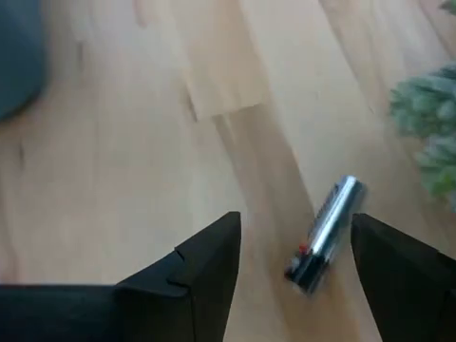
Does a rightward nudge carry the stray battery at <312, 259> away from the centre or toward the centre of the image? away from the centre
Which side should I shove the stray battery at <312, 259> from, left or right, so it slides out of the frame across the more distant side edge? right
